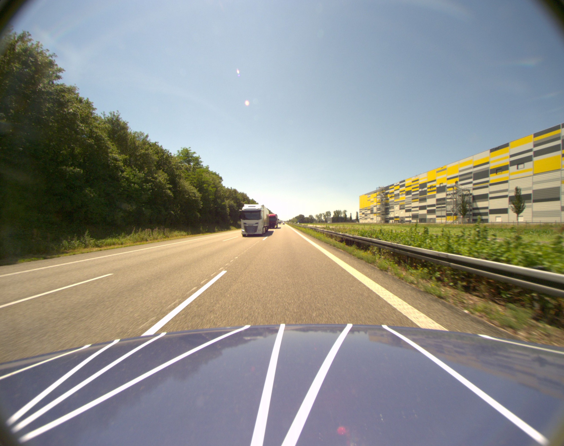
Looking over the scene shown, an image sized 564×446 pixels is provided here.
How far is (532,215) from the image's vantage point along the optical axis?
6144cm

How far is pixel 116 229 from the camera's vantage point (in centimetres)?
2028

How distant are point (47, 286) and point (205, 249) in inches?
303

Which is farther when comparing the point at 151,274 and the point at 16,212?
the point at 16,212

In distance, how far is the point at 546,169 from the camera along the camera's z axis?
5825 centimetres

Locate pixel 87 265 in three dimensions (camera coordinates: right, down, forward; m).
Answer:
(-8.80, 1.81, 8.90)

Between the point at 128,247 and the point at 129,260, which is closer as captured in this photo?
the point at 129,260

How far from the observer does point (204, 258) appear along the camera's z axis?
9754mm

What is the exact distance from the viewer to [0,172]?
11.5 m

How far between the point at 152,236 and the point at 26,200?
9246 mm

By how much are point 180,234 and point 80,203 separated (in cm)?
1220

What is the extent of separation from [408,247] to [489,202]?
10147 cm

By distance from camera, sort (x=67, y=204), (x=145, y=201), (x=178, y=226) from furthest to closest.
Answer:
(x=178, y=226) > (x=145, y=201) > (x=67, y=204)

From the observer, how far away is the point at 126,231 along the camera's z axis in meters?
20.9

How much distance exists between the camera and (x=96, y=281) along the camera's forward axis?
6.16 metres

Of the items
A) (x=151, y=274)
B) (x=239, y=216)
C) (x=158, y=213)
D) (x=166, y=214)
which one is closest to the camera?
(x=151, y=274)

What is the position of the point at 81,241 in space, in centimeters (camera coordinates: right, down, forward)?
(-1605, 127, 1574)

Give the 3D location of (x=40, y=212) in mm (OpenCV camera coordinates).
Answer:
(-18989, -968, 15511)

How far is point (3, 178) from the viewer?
11.6 metres

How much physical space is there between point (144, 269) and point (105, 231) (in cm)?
1614

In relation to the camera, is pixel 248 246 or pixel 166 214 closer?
pixel 248 246

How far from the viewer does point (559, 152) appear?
2182 inches

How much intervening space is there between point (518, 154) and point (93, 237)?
355ft
